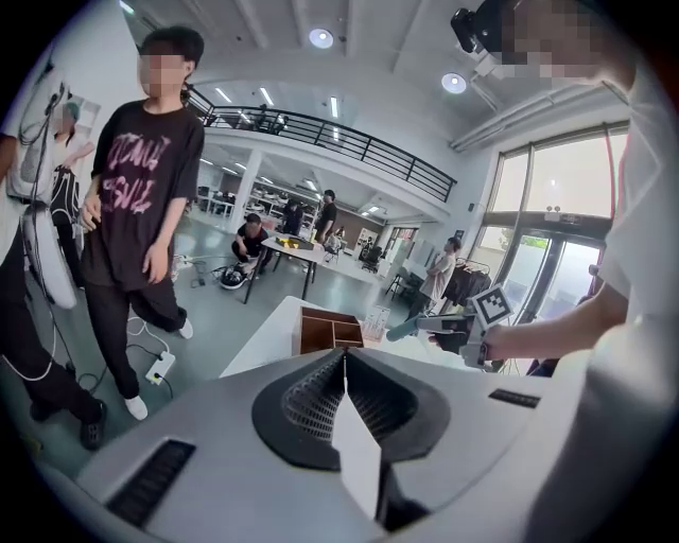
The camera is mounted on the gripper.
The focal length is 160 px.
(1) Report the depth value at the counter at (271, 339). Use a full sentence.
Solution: The estimated depth of the counter at (271, 339) from the camera is 44.5 centimeters.
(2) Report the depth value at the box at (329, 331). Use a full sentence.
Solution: The estimated depth of the box at (329, 331) from the camera is 46.1 centimeters.
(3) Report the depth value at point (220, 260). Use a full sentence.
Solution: The estimated depth of point (220, 260) from the camera is 228.8 centimeters.
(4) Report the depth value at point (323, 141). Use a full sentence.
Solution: The estimated depth of point (323, 141) from the camera is 342.1 centimeters.
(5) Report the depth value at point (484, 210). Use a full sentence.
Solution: The estimated depth of point (484, 210) from the camera is 281.1 centimeters.
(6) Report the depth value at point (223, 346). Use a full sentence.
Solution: The estimated depth of point (223, 346) from the camera is 108.2 centimeters.
